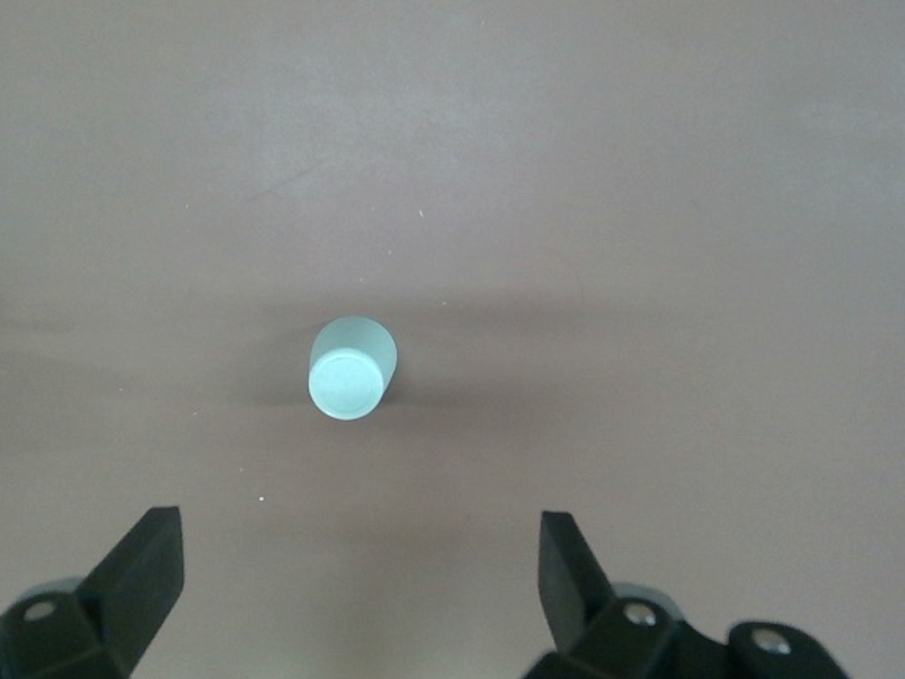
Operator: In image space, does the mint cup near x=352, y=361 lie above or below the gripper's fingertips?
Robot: Above.
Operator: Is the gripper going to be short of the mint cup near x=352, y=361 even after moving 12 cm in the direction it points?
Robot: Yes.
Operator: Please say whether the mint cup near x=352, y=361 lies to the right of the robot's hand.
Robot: No.
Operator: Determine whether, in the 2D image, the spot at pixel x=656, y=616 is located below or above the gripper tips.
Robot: Below.
